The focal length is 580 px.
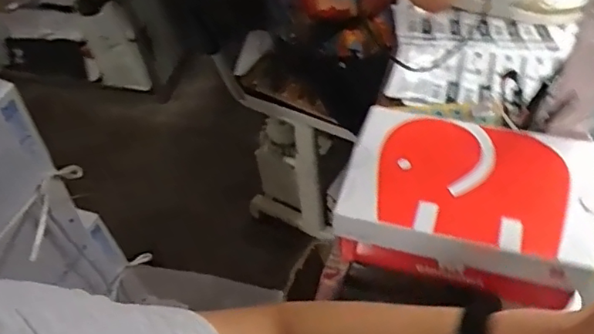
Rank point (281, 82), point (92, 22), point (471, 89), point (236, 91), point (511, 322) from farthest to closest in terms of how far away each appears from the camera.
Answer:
point (92, 22) → point (236, 91) → point (281, 82) → point (471, 89) → point (511, 322)

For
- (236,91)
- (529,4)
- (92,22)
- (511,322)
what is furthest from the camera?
(92,22)

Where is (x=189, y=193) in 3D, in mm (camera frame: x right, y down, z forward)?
(-332, 81, 1789)

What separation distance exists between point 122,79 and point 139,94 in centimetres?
8.3

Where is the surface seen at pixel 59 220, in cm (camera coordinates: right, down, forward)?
(-31.6, 7.1, 77.7)

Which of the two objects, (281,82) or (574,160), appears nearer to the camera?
(574,160)

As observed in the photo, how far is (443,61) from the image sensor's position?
81.4 cm

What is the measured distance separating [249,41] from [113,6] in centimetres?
40.5

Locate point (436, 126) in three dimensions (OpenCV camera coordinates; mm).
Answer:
(156, -46, 640)

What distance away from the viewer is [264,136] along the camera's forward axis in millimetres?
1428

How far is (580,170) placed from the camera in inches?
23.00

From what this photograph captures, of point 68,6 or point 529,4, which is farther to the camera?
point 68,6

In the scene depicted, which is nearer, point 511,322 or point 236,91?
point 511,322

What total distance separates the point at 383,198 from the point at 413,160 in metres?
0.062

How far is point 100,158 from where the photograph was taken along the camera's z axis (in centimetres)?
185.1

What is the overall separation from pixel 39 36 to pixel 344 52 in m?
1.282

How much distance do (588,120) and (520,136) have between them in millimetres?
73

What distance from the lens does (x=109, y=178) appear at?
1.817 meters

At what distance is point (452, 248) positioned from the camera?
1.821ft

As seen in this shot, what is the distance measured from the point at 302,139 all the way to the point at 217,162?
0.686 metres

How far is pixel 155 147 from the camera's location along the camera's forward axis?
192.1 centimetres

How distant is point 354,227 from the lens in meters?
0.578

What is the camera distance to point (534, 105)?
61.4 centimetres
